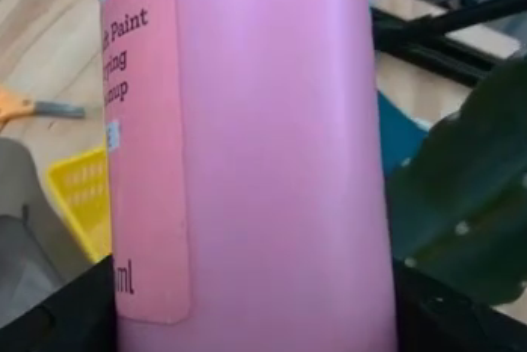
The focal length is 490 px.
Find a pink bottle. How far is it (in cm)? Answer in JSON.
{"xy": [254, 283], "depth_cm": 6.8}
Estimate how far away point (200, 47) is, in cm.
7.0
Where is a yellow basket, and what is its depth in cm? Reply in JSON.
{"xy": [76, 176], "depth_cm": 37.8}
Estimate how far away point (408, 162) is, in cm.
20.2
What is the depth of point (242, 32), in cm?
7.0
